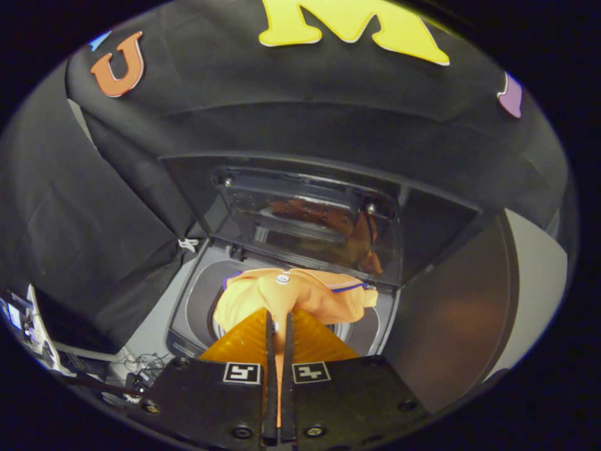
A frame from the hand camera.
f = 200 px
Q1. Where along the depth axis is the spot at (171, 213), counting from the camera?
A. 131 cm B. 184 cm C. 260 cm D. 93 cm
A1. D

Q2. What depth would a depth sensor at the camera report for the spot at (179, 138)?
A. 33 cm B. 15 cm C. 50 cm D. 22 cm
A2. C

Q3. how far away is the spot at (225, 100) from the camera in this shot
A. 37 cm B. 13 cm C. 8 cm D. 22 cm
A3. A

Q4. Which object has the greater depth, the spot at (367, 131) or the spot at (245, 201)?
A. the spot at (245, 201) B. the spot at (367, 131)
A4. B

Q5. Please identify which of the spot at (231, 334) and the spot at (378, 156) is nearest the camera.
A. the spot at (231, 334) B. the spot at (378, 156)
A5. A

